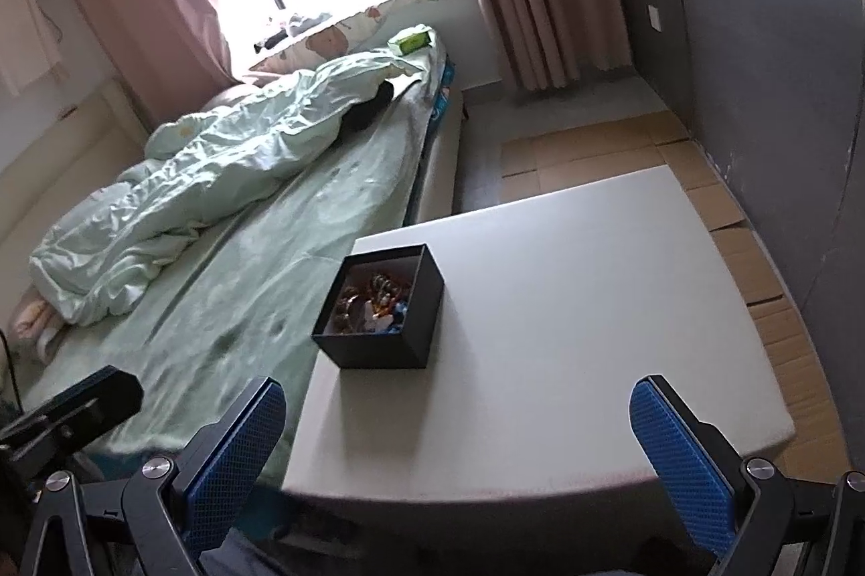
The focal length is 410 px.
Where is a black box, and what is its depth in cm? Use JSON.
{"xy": [403, 350], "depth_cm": 36.0}
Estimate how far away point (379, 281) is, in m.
0.427
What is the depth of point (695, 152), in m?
1.120
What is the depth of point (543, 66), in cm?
159.2
